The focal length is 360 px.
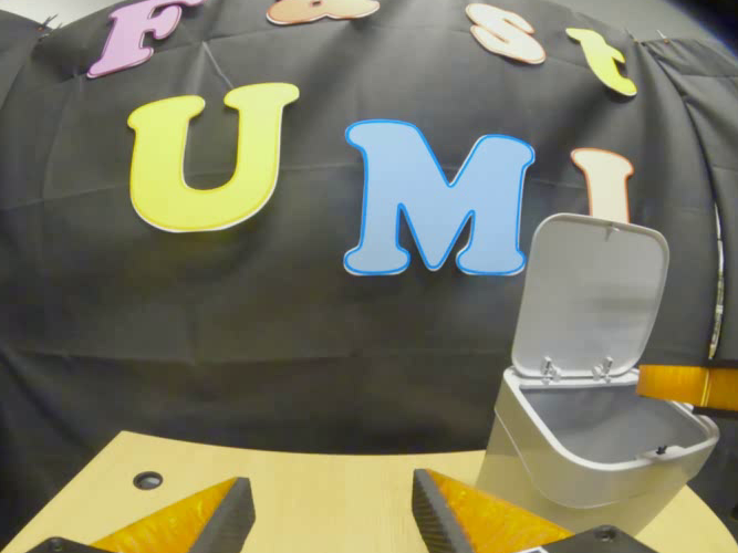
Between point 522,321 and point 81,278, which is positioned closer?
point 522,321

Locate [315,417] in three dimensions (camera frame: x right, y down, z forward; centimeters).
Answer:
(-10.5, 32.6, 66.4)

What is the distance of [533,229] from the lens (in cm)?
71.6

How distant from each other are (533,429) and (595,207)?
2.281ft

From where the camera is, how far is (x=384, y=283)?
26.40 inches

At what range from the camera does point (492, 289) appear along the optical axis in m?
0.709

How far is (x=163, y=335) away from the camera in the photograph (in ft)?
1.988

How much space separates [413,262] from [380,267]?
67 mm

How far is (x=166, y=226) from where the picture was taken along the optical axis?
1.922 ft

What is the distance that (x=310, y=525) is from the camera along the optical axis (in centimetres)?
39.8

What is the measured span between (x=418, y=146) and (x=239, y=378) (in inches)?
25.09

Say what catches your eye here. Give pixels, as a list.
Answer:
- bin (593, 462)

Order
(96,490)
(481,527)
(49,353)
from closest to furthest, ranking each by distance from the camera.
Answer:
(481,527) < (96,490) < (49,353)

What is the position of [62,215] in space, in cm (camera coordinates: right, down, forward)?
(-64.3, -18.4, 54.1)

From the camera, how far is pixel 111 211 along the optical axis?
567 millimetres

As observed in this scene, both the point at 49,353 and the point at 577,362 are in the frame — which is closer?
the point at 577,362

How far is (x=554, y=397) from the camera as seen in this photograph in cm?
37.1

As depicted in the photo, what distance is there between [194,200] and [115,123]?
314mm
